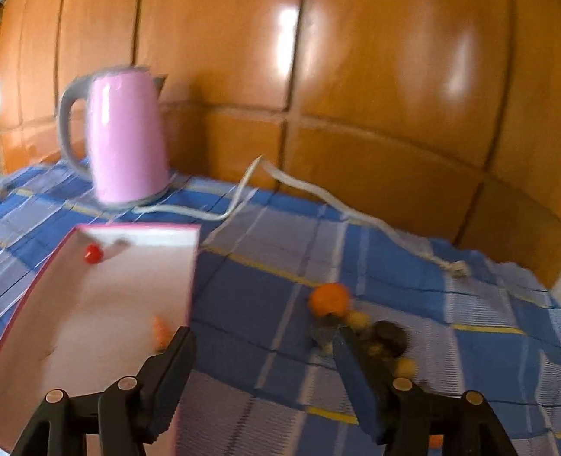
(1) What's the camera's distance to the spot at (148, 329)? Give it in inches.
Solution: Looks like 8.4 inches.
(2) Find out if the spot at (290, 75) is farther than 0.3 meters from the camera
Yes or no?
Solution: Yes
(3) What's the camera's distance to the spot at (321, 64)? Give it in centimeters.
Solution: 40.0 centimeters.
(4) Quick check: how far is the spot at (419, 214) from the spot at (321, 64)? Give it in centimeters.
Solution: Roughly 33.0 centimeters in a straight line.
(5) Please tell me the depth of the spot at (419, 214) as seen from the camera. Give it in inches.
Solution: 18.5 inches.
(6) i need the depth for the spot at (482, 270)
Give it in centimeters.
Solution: Around 40.5 centimeters.
